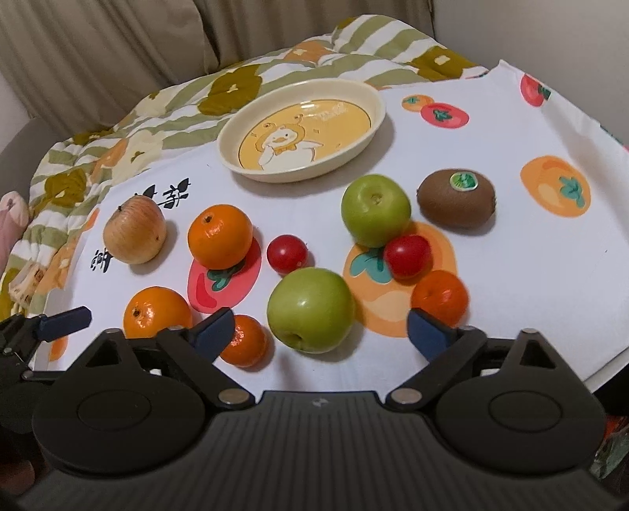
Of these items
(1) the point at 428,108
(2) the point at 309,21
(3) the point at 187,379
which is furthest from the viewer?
(2) the point at 309,21

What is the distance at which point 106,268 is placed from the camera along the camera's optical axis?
11.69 inches

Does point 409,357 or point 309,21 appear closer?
point 409,357

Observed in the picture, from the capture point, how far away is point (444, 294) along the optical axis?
0.161 meters

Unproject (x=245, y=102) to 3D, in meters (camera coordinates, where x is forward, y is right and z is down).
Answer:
(0.825, -0.227, -0.435)

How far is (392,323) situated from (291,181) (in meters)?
0.175

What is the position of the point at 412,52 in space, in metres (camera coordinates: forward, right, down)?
(0.801, 0.317, -0.636)

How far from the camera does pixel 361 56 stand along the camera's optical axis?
0.749 m

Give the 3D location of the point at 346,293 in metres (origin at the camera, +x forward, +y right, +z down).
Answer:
(0.175, 0.017, 0.031)

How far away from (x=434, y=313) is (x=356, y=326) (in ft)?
0.187

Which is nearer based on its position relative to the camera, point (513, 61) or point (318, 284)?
point (318, 284)

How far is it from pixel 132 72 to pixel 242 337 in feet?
4.775

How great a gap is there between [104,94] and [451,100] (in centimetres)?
160.6

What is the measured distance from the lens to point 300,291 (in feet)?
0.552

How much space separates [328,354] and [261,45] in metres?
1.381

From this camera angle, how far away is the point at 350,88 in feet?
1.118

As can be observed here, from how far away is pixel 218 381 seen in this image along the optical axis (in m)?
0.063

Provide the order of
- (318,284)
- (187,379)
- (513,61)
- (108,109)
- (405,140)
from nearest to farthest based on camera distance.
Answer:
(187,379), (318,284), (405,140), (513,61), (108,109)

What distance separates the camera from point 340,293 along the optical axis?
0.172 metres

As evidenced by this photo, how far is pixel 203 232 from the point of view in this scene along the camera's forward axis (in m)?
0.227

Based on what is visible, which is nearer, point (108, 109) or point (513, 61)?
point (513, 61)

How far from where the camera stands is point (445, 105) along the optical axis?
0.322 meters

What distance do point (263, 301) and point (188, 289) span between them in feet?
0.262
